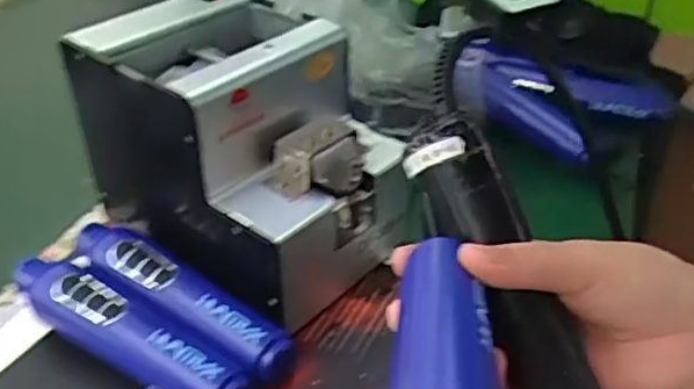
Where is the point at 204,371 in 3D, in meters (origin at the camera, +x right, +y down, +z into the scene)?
(-0.073, 0.091, 0.361)

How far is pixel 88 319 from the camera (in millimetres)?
394

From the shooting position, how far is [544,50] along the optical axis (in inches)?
23.54

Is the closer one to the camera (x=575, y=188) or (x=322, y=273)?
(x=322, y=273)

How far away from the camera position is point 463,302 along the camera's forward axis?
0.25 m

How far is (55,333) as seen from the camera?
0.41 meters

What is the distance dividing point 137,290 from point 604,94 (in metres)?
0.39

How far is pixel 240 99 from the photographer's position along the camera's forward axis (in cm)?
37.5

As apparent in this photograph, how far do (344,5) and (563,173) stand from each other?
0.696 feet

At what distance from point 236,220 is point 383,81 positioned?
0.20 meters

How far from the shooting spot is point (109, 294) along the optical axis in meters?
0.40

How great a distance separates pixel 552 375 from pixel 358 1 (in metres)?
0.35

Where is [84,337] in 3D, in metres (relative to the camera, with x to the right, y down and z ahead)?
(-0.148, 0.080, 0.396)

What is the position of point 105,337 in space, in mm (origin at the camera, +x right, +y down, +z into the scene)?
(-133, 79, 388)

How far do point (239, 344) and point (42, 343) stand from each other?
125mm

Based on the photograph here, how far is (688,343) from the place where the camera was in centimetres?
29.4

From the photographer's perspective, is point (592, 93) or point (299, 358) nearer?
point (299, 358)

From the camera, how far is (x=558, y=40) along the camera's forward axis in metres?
0.60

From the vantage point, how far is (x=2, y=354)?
16.00 inches

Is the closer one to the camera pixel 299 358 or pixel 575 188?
pixel 299 358

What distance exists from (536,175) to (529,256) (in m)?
0.25

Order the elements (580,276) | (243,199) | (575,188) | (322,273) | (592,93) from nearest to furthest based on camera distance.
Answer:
(580,276) → (243,199) → (322,273) → (575,188) → (592,93)

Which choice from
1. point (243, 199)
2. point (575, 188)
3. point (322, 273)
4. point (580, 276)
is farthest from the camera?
point (575, 188)
